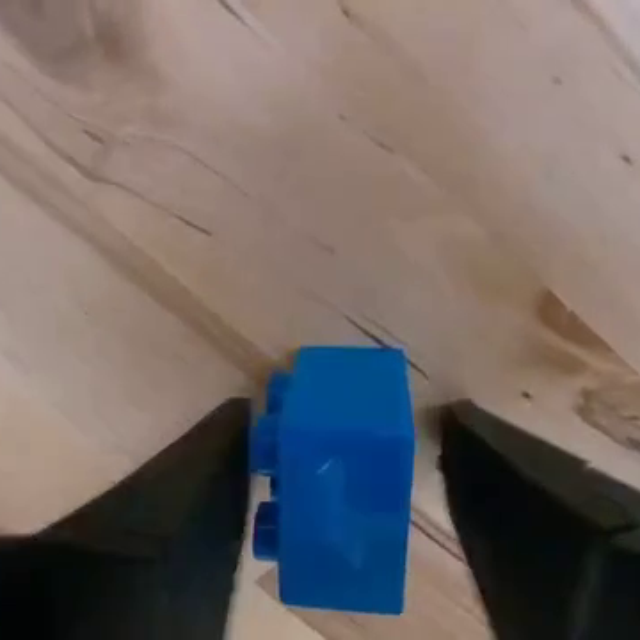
Operator: Tell me the gap between the fingertips and the small blue studded block at (338,472). In cm, please.
Robot: 2.3 centimeters
